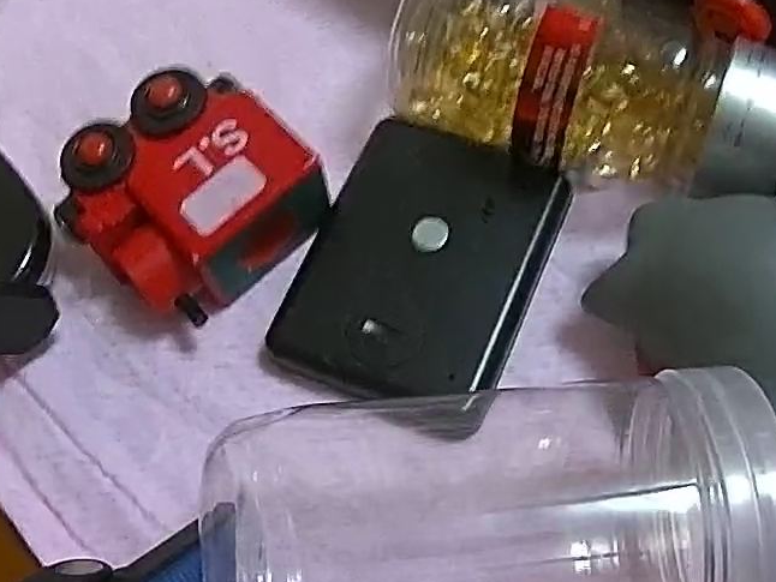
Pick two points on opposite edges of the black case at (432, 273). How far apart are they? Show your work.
True span ≈ 4.9 cm
Opposite edges: (323, 229), (523, 310)
Span in pixels = sqrt((523 - 323)^2 + (310 - 229)^2) = 216 px
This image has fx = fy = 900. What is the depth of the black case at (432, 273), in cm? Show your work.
Distance = focal length * true span / span in pixels = 900 * 4.9 / 216 = 20.4 cm
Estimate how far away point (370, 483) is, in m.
0.121
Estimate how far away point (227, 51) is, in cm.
23.0
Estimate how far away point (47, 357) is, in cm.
19.5
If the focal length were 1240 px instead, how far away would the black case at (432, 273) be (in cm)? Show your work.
Distance = focal length * true span / span in pixels = 1240 * 4.9 / 216 = 28.1 cm
